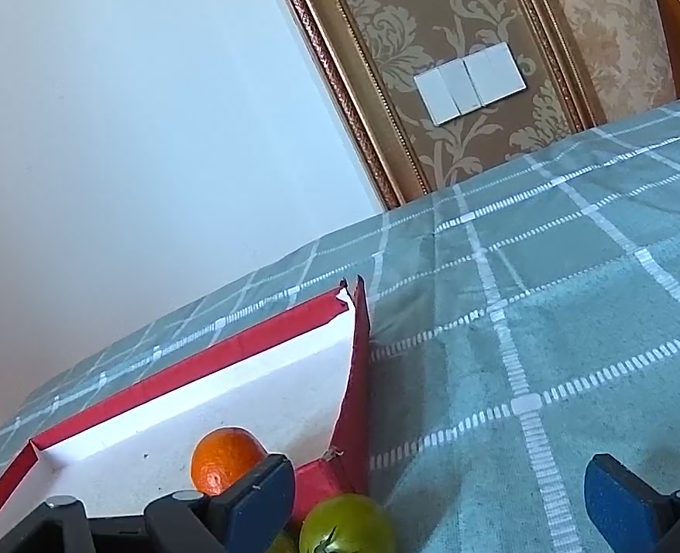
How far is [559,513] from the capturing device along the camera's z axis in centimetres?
16.6

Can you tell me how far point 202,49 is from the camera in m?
0.913

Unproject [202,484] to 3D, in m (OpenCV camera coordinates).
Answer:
(-0.061, 0.086, 0.231)

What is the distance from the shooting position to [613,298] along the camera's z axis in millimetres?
273

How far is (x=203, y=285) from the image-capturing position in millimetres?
991

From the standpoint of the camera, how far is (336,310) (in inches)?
14.99

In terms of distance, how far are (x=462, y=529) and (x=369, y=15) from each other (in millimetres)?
833

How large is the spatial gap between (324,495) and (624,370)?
131 mm

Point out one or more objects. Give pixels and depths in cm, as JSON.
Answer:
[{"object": "green checked tablecloth", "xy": [679, 314], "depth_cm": 23.0}]

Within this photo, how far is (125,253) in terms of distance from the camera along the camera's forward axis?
3.170ft

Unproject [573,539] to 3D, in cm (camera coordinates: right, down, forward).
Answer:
(6.9, 8.0, 15.3)

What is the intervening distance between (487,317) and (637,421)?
13.9 centimetres

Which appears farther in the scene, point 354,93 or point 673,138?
point 354,93

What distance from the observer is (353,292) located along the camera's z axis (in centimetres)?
37.8

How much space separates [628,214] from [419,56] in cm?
60.2

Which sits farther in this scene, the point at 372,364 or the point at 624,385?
the point at 372,364

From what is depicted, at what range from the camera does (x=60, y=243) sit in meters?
0.948

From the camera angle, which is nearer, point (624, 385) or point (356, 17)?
point (624, 385)
